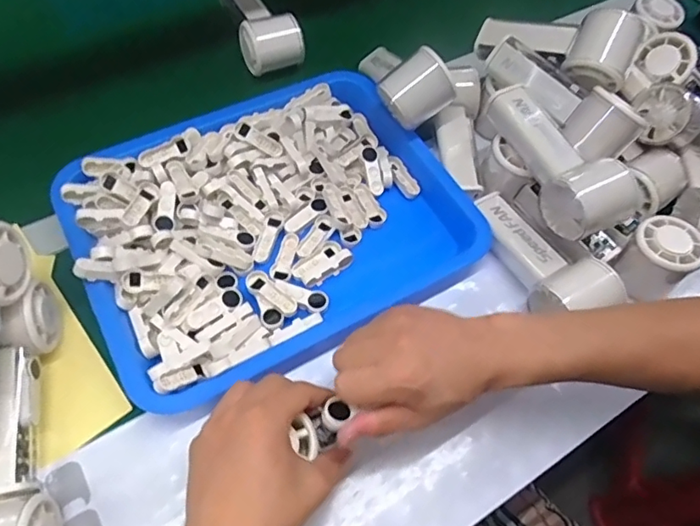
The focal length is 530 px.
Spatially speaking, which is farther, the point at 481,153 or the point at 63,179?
the point at 481,153

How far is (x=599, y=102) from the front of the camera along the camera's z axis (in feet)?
1.490

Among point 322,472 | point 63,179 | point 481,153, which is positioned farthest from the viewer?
point 481,153

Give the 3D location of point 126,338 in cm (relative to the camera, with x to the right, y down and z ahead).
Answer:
(-17.4, 5.9, 41.2)

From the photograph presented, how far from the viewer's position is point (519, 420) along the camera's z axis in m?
0.429

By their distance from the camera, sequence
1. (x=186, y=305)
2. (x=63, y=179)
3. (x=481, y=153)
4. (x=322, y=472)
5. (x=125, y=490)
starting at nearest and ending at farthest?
(x=322, y=472) → (x=125, y=490) → (x=186, y=305) → (x=63, y=179) → (x=481, y=153)

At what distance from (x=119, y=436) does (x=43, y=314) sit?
0.110 meters

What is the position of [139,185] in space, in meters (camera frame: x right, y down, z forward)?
(-0.185, -0.068, 0.464)

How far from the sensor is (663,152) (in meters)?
0.509

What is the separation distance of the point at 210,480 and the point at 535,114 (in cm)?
39.0

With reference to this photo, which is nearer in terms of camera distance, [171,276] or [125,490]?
[125,490]

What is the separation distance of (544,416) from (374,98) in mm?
349

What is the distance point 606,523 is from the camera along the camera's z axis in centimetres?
101.1

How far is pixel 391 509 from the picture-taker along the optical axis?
378mm

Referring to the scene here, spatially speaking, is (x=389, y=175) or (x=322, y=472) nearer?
(x=322, y=472)

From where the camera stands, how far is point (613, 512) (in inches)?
39.42

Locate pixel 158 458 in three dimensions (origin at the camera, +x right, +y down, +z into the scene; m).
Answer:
(-0.143, 0.145, 0.393)

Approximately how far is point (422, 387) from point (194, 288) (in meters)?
0.207

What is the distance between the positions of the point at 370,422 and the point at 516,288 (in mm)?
209

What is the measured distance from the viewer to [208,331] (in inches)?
16.70

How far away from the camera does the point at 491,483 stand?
396 mm

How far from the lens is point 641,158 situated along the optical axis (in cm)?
50.7

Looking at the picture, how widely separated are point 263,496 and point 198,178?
301 mm
